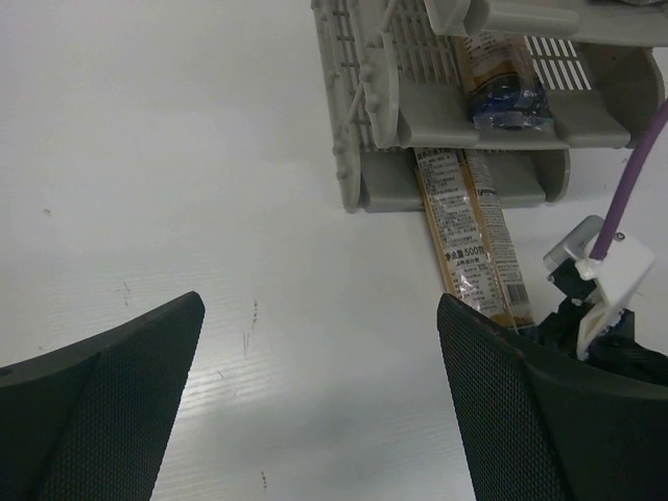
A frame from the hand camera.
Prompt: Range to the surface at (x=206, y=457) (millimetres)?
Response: 305 mm

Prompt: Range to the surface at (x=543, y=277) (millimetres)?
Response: 423 mm

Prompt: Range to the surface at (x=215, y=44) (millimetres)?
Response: 443 mm

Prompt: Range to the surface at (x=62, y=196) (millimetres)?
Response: 352 mm

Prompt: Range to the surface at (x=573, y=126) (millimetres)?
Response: 341 mm

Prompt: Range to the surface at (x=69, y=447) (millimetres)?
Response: 75 mm

